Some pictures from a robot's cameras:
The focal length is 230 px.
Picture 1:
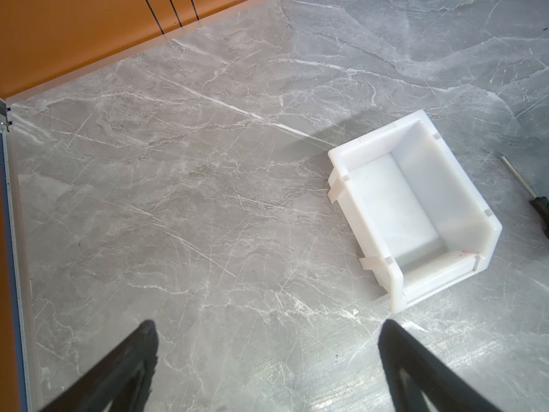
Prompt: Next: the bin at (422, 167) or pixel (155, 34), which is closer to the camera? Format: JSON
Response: {"value": "bin at (422, 167)"}

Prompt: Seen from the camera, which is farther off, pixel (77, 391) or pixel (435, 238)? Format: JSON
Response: {"value": "pixel (435, 238)"}

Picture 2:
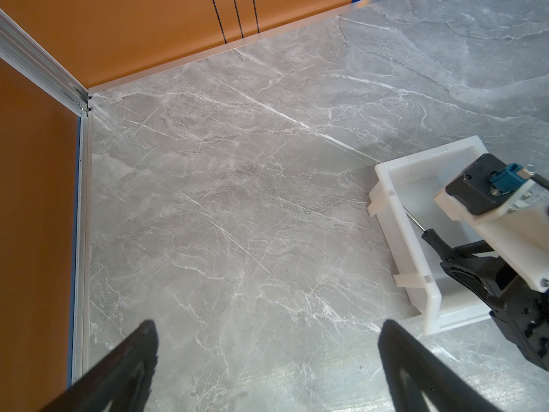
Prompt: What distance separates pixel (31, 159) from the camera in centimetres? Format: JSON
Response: {"value_cm": 36.6}

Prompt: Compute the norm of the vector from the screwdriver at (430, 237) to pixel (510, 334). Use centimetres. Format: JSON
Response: {"value_cm": 10.9}

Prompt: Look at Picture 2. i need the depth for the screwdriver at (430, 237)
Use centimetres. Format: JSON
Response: {"value_cm": 27.6}

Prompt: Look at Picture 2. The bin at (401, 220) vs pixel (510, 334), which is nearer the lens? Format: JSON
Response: {"value": "pixel (510, 334)"}

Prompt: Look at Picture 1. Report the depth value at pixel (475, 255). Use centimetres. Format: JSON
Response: {"value_cm": 25.6}

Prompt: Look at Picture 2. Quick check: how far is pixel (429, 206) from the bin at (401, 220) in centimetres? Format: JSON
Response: {"value_cm": 10.6}

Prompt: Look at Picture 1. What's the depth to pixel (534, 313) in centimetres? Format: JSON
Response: {"value_cm": 27.7}

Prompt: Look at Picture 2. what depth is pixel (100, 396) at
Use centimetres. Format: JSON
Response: {"value_cm": 6.2}

